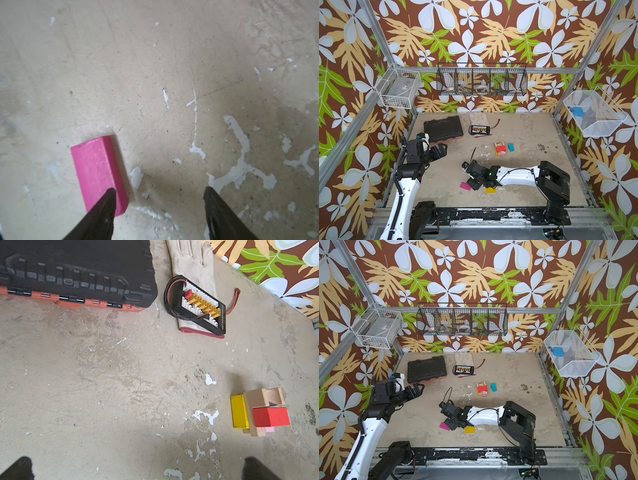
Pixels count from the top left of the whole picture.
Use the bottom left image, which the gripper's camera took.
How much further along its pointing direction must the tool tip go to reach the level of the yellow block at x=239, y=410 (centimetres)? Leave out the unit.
25.7
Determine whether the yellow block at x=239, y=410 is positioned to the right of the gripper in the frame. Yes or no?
yes
